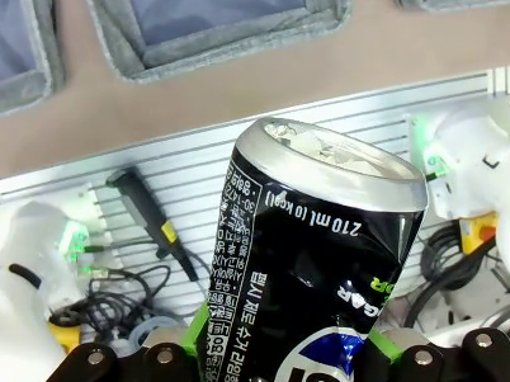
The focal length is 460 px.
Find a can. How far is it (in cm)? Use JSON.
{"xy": [322, 210], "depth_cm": 9.5}
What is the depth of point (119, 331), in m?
0.919
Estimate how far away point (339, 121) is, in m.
0.792
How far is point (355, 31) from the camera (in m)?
0.578
